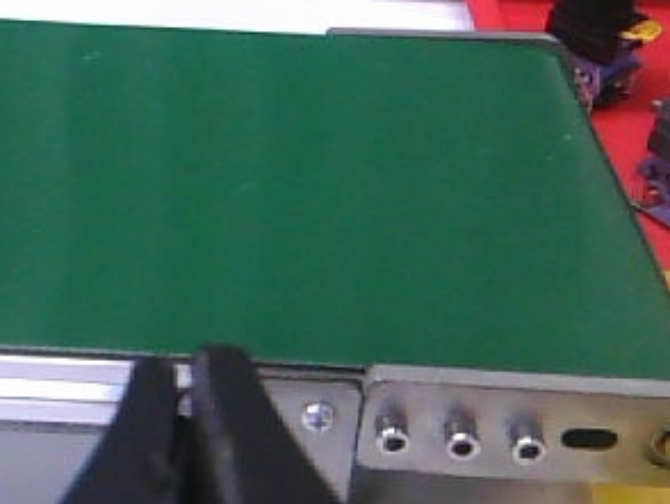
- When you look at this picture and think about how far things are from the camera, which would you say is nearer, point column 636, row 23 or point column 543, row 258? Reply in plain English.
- Of point column 636, row 23 and point column 543, row 258, the shallower in depth is point column 543, row 258.
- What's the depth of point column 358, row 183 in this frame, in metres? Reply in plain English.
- Point column 358, row 183 has a depth from the camera of 0.301 m.
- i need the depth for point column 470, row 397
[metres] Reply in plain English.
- The distance between the lens and point column 470, row 397 is 0.248 m.
